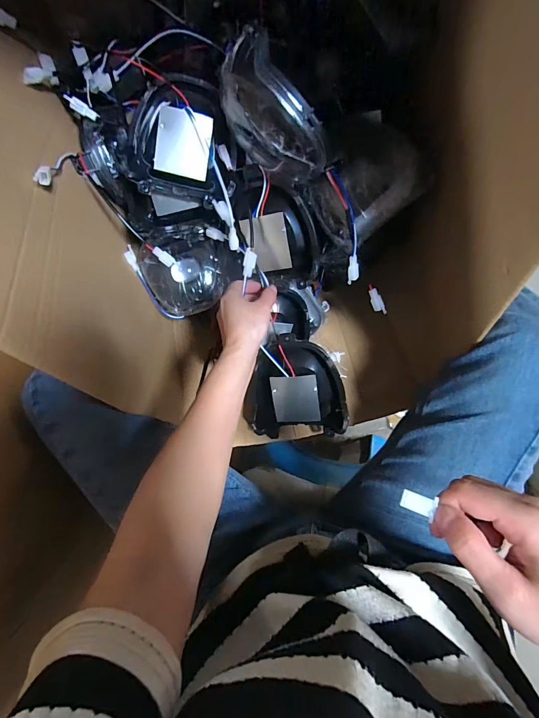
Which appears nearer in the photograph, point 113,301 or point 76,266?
point 76,266

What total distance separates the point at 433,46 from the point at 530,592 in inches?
19.09

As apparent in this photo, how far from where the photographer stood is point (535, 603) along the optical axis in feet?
0.55

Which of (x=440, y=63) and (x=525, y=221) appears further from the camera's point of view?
(x=440, y=63)

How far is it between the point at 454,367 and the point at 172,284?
389mm

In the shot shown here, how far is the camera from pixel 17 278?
29.1 cm

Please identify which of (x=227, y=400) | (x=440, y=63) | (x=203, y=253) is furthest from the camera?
(x=203, y=253)

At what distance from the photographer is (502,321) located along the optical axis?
356mm

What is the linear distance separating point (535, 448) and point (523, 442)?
0.01 m

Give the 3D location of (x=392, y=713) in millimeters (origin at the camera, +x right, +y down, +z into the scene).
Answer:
(63, 180, 179)

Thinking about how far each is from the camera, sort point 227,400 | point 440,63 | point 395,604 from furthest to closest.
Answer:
point 440,63 → point 227,400 → point 395,604

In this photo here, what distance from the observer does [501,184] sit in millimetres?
300

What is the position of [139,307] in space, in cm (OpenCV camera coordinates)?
(-18.1, -7.2, 49.0)

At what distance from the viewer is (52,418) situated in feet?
1.16

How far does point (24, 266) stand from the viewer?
0.998ft

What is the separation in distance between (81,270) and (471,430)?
44.3 centimetres

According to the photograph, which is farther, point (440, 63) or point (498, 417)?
point (440, 63)

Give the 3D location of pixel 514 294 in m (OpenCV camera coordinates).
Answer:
(0.209, -0.055, 0.300)

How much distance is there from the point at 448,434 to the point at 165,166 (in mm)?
448

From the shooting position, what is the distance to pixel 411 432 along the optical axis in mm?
403

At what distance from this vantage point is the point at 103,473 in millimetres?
368

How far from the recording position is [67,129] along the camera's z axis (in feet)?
1.49

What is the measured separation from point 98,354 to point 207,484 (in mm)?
172
